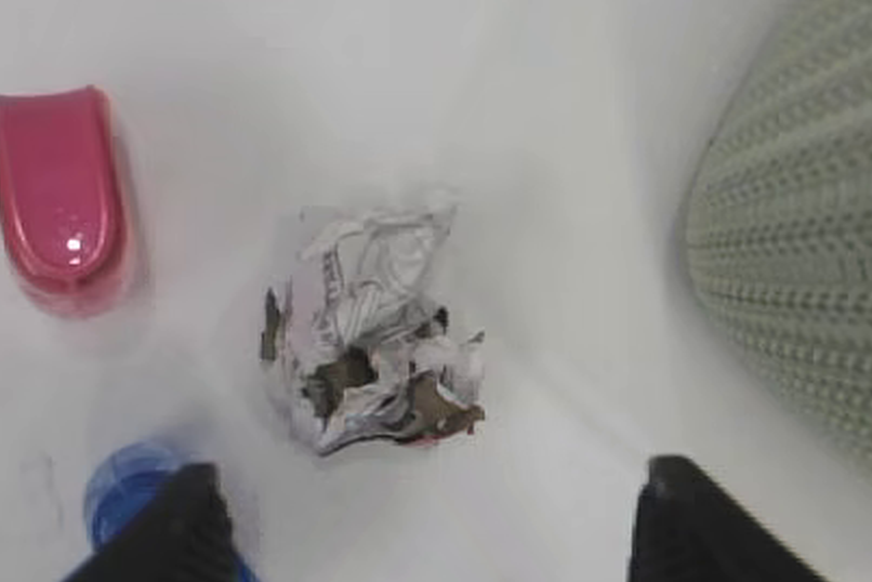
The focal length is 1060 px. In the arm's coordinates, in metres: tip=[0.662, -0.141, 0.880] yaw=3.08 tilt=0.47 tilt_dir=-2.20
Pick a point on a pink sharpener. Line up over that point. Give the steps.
Pink sharpener: at (61, 195)
Where the gripper would land: (312, 397)
Gap right in the image: about -0.041 m
Gap up in the image: about 0.036 m
Image right, in the arm's axes = (cos(yaw), sin(yaw)) = (cos(3.08), sin(3.08)) = (-0.998, 0.062)
Image up, in the arm's axes = (-sin(yaw), cos(yaw)) = (-0.062, -0.998)
Move = gap right * image right + gap up * image up = -0.041 * (-0.998, 0.062) + 0.036 * (-0.062, -0.998) = (0.039, -0.038) m
Target = tip + move = (0.662, -0.141) + (0.039, -0.038) = (0.701, -0.179) m
Length of the move = sqrt(0.039^2 + (-0.038)^2) = 0.054 m
Lined up before moving (within 0.02 m)? 0.054 >= 0.02, so no
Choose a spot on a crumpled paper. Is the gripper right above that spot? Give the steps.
Crumpled paper: at (373, 329)
Where the gripper would land: (312, 397)
Gap right in the image: about 0.010 m
Gap up in the image: about 0.012 m
Image right, in the arm's axes = (cos(yaw), sin(yaw)) = (cos(3.08), sin(3.08)) = (-0.998, 0.062)
Image up, in the arm's axes = (-sin(yaw), cos(yaw)) = (-0.062, -0.998)
Move = gap right * image right + gap up * image up = 0.010 * (-0.998, 0.062) + 0.012 * (-0.062, -0.998) = (-0.011, -0.011) m
Target = tip + move = (0.662, -0.141) + (-0.011, -0.011) = (0.651, -0.152) m
Length of the move = sqrt((-0.011)^2 + (-0.011)^2) = 0.016 m
Lined up (within 0.02 m)? 0.016 < 0.02, so yes
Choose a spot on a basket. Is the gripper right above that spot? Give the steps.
Basket: at (821, 182)
Where the gripper would land: (312, 397)
Gap right in the image: about 0.070 m
Gap up in the image: about 0.036 m
Image right, in the arm's axes = (cos(yaw), sin(yaw)) = (cos(3.08), sin(3.08)) = (-0.998, 0.062)
Image up, in the arm's axes = (-sin(yaw), cos(yaw)) = (-0.062, -0.998)
Move = gap right * image right + gap up * image up = 0.070 * (-0.998, 0.062) + 0.036 * (-0.062, -0.998) = (-0.072, -0.032) m
Target = tip + move = (0.662, -0.141) + (-0.072, -0.032) = (0.590, -0.173) m
Length of the move = sqrt((-0.072)^2 + (-0.032)^2) = 0.079 m
Lined up (within 0.02 m)? 0.079 >= 0.02, so no
